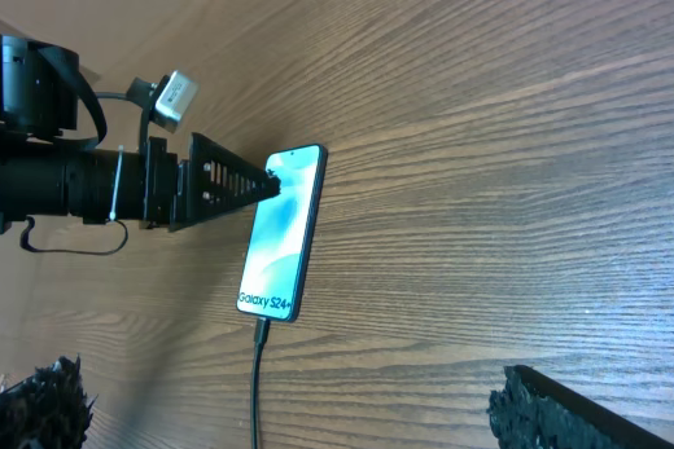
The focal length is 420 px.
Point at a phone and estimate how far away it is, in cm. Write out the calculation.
Location: (268, 299)
Opposite edges: (265, 316), (301, 147)
Apparent size = √((301 − 265)² + (316 − 147)²) = 173 px
Real size ≈ 15.5 cm
Distance = focal length × real size / apparent size = 420 × 15.5 / 173 = 37.6 cm
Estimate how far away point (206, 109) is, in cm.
56.4
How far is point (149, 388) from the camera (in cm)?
46.9
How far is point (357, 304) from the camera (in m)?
0.31
